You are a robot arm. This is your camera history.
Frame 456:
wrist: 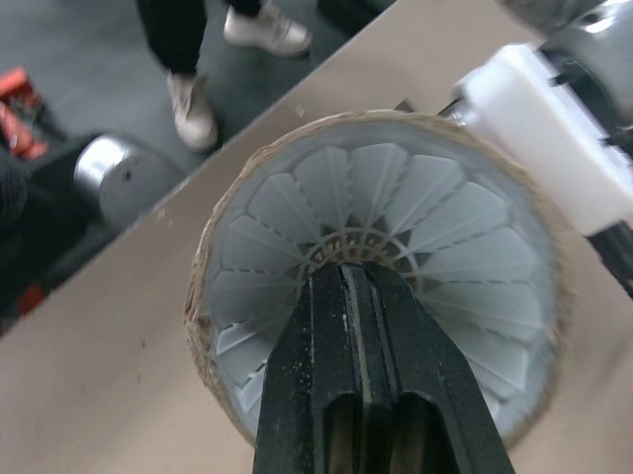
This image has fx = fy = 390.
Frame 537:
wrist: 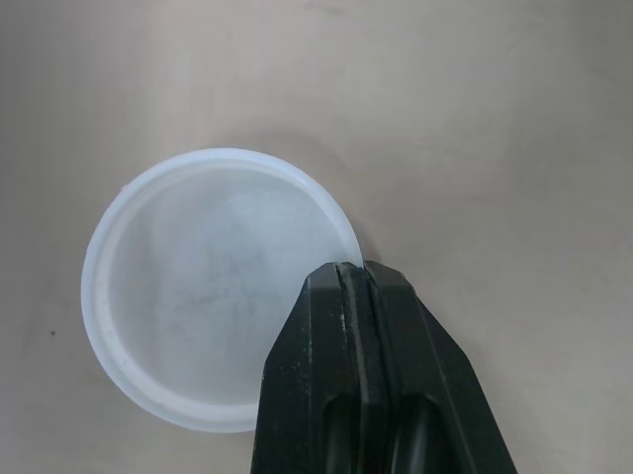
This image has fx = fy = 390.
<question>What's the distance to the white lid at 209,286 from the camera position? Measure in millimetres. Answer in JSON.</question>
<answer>{"value_mm": 104}</answer>
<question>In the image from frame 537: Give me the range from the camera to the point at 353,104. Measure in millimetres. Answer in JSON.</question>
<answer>{"value_mm": 109}</answer>
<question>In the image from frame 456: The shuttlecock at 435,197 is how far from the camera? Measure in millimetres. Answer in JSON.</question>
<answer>{"value_mm": 94}</answer>
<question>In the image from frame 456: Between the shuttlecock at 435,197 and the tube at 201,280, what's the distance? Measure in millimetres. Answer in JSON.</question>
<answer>{"value_mm": 58}</answer>
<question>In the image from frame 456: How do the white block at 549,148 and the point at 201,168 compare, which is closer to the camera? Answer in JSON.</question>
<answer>{"value": "white block at 549,148"}</answer>
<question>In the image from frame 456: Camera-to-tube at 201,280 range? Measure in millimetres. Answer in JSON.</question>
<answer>{"value_mm": 85}</answer>
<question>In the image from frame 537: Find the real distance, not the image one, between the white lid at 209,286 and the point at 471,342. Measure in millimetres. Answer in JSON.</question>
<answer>{"value_mm": 74}</answer>
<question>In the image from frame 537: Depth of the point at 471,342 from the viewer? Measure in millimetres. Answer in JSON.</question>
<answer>{"value_mm": 107}</answer>
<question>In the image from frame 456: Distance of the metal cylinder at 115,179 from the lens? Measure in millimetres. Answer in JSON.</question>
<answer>{"value_mm": 325}</answer>
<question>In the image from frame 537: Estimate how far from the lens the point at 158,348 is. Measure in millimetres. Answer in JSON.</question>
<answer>{"value_mm": 99}</answer>
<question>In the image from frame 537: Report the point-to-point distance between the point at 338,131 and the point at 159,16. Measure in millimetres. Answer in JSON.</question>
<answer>{"value_mm": 64}</answer>
